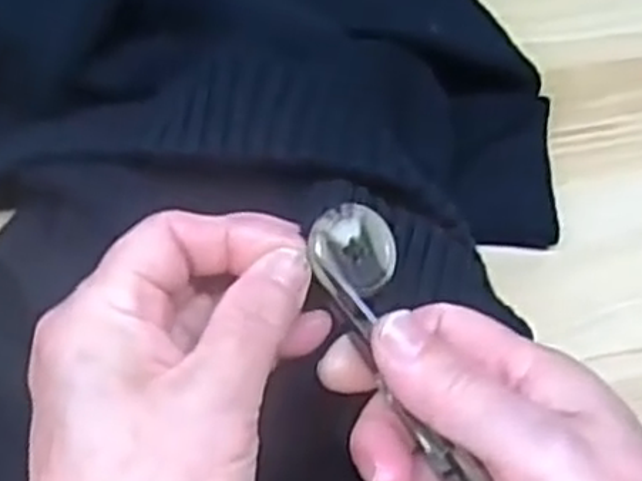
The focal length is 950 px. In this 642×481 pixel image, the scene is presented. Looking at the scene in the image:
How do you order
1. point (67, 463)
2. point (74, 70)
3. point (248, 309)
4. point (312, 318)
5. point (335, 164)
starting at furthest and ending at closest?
point (74, 70), point (335, 164), point (312, 318), point (248, 309), point (67, 463)

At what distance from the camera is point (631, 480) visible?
21.6 centimetres

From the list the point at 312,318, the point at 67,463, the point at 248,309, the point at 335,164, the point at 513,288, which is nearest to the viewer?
the point at 67,463

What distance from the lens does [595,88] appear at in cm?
47.7

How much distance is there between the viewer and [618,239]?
443mm

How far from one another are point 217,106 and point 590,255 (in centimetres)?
19.9

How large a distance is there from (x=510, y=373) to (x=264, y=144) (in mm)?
125

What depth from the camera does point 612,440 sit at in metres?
0.223

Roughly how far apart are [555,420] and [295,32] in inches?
7.28

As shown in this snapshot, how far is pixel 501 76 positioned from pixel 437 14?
0.144 ft

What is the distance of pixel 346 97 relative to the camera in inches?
13.34

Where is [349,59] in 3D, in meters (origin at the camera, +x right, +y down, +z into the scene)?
(0.011, -0.068, 0.355)

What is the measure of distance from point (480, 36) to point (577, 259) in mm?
112

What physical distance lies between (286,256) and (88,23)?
0.509 ft

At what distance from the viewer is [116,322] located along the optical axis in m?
0.229

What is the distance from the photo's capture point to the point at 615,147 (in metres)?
0.465

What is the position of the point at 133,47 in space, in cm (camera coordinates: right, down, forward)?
(-7.2, -7.3, 36.5)

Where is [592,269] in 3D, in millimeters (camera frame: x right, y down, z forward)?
(126, 14, 435)

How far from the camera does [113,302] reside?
0.761ft

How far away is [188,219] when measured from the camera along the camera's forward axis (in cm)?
25.2

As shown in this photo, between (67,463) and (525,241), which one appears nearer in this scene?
(67,463)

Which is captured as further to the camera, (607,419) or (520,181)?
(520,181)

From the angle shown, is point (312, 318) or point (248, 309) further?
point (312, 318)
